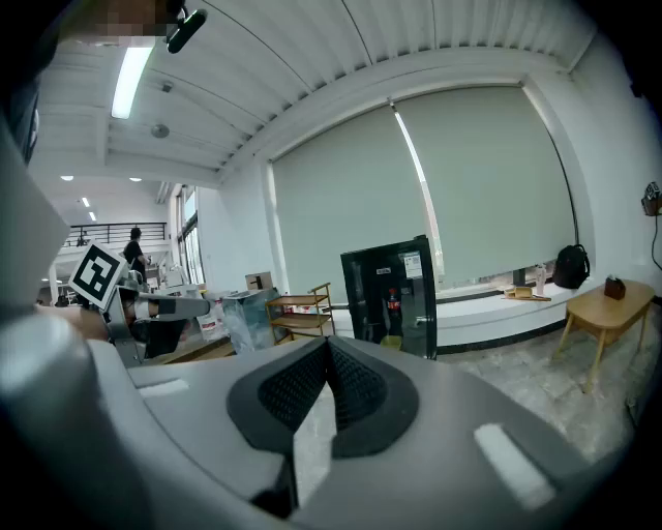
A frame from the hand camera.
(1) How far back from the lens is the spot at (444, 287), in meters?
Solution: Approximately 1.265 m
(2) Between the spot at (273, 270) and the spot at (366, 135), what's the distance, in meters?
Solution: Approximately 1.836 m
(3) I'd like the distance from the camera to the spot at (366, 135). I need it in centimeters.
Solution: Approximately 134.1 cm
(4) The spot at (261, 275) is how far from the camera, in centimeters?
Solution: Approximately 186.9 cm
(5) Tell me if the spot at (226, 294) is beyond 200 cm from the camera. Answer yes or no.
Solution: Yes
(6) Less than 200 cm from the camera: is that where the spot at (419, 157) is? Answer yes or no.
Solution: Yes
